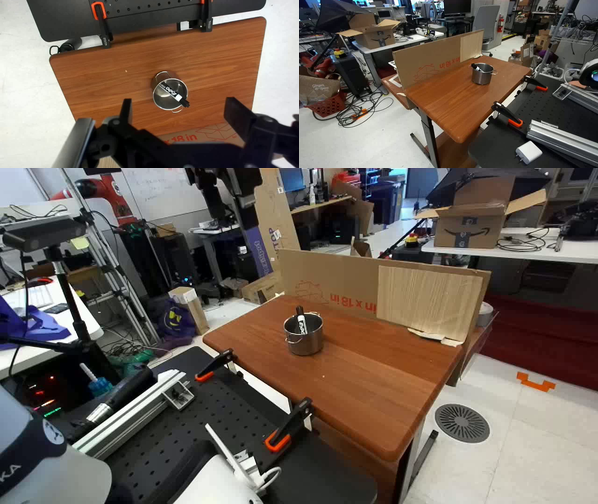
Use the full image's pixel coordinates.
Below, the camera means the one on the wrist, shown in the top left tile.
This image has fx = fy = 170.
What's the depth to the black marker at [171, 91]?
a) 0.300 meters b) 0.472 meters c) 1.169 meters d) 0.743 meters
b)
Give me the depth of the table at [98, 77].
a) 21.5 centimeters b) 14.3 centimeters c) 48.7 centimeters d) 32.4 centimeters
c)
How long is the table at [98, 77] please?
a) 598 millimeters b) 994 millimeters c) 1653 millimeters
a)
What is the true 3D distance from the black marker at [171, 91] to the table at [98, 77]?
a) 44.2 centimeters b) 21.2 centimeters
b)
